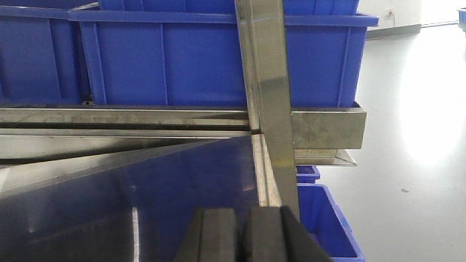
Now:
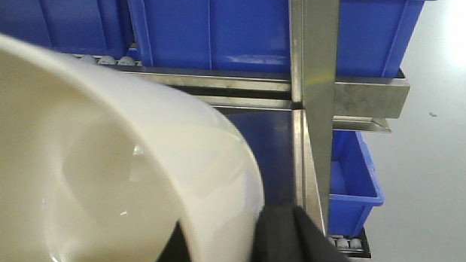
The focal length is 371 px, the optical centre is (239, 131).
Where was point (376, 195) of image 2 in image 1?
[355, 255]
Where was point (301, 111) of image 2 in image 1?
[260, 135]
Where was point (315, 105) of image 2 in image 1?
[273, 130]
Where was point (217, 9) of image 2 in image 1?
[171, 43]
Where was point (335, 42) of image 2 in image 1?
[285, 59]
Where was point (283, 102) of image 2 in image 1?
[242, 132]
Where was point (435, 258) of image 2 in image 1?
out of view
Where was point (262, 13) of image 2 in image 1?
[215, 44]
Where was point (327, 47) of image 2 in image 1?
[278, 65]
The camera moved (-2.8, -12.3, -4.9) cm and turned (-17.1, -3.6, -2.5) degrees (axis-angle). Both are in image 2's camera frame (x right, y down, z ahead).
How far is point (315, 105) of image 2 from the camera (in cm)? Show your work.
Match in image 1: (273, 130)
Lens distortion: small
Without the rotation = (273, 130) rotated by (17.1, 3.6, 2.5) degrees = (302, 17)
Disparity in y = 17 - 105 = -88 px
Pixels from centre = 17 - 131 = -114 px
Depth = (focal length · move down - pixels from centre · move ahead) / disparity = (371 · (-12.3) - (-114) · (-4.9)) / (-88) = (-4563.3 - 558.6) / (-88) = -5121.9 / (-88) = 58.2 cm
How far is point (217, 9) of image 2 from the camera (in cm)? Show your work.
Match in image 1: (171, 43)
Lens distortion: small
Without the rotation = (171, 43) rotated by (17.1, 3.6, 2.5) degrees = (195, -88)
Disparity in y = -88 - 9 = -97 px
Pixels from centre = -88 - 131 = -219 px
Depth = (focal length · move down - pixels from centre · move ahead) / disparity = (371 · (-12.3) - (-219) · (-4.9)) / (-97) = (-4563.3 - 1073.1) / (-97) = -5636.4 / (-97) = 58.1 cm
